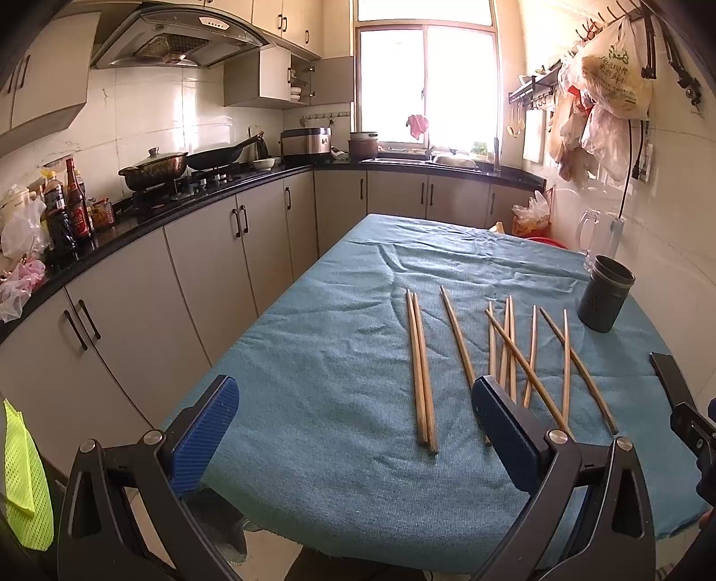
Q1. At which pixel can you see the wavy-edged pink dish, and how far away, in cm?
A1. Not in frame.

Q2. Give the pixel coordinates of a blue tablecloth.
A2. x=340, y=358

Q3. I'd like to know which is nearer the camera: the spot at x=408, y=412 or the spot at x=350, y=368.
A3. The spot at x=408, y=412.

